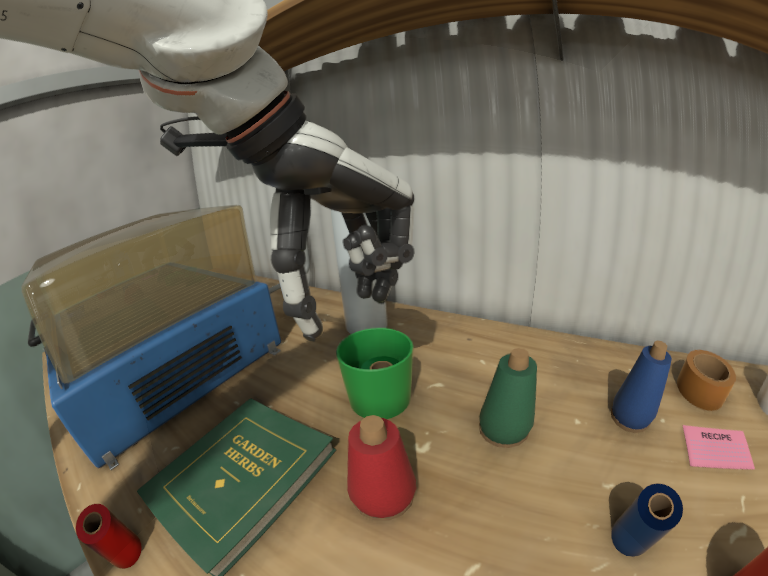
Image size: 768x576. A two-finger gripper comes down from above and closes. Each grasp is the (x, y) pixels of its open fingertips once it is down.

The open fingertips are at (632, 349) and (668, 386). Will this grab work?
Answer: Yes

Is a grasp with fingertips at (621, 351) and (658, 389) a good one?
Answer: No

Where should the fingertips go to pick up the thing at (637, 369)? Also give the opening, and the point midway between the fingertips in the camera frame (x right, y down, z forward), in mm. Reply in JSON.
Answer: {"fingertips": [[629, 359], [673, 378]], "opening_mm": 67, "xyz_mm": [330, 100, 287]}

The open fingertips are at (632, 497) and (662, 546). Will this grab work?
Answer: Yes

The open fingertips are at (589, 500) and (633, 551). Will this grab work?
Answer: No

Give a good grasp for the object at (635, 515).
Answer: [[623, 498], [667, 545]]

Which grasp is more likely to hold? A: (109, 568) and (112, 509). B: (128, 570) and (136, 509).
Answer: A

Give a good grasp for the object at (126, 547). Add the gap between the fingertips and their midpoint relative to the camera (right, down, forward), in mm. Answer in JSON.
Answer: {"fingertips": [[94, 560], [125, 514]], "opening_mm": 75, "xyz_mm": [-292, 265, 171]}

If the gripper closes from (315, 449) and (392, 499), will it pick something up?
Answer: No

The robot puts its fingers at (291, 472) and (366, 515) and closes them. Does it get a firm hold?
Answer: No

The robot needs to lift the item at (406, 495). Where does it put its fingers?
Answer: [[337, 458], [415, 448]]

